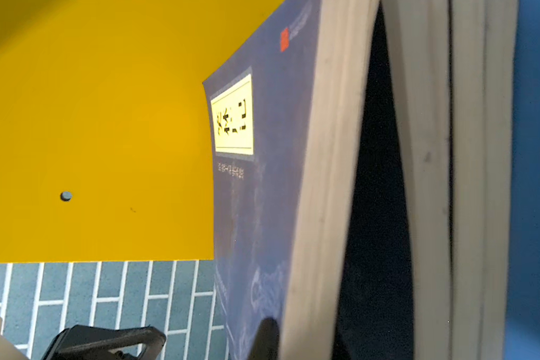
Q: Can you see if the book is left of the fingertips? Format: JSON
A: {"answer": false}
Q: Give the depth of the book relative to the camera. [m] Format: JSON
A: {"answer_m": 0.069}
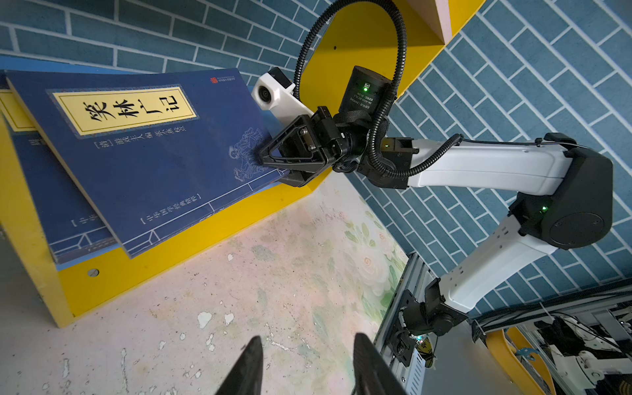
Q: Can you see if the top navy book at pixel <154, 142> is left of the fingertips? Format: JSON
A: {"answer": true}
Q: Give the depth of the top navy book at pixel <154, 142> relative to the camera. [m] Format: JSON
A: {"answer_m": 0.191}
